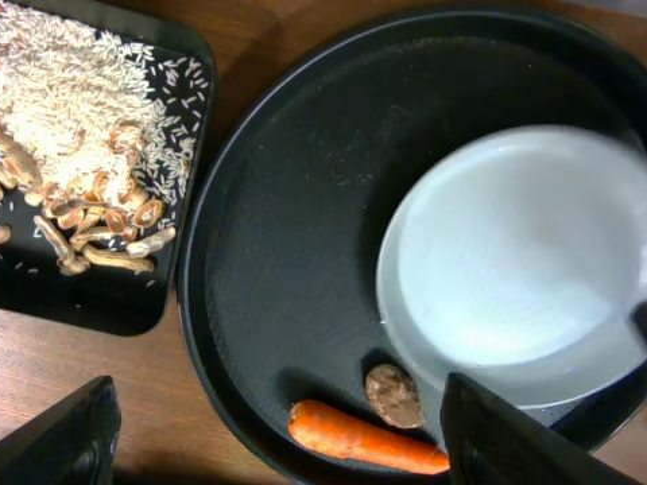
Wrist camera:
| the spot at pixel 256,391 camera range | 33 centimetres. |
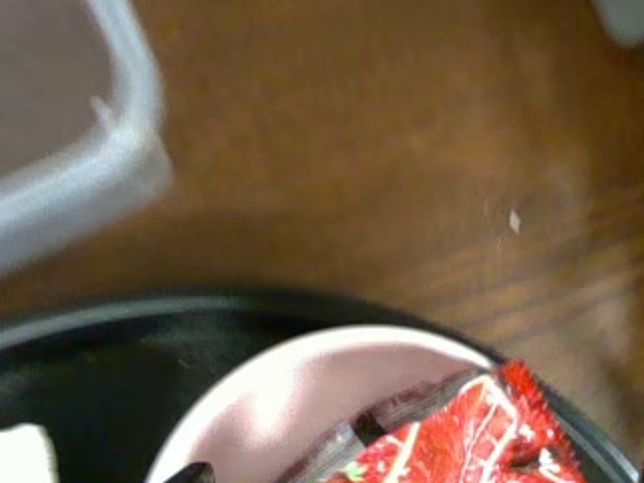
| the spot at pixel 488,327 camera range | 23 centimetres. |
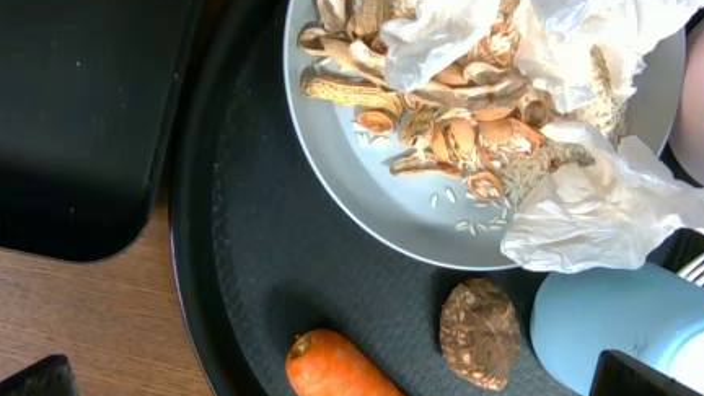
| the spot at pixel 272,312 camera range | 25 centimetres. |
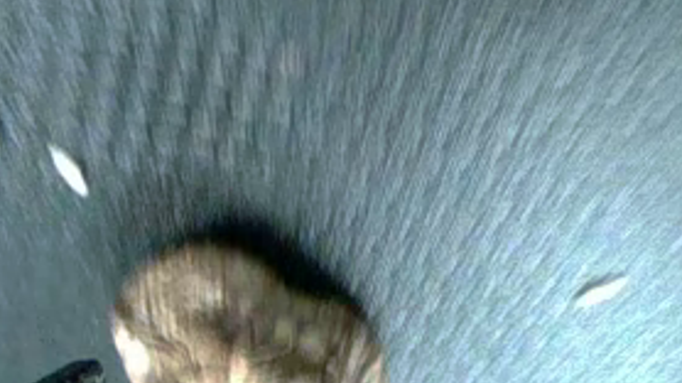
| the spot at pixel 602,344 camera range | 15 centimetres. |
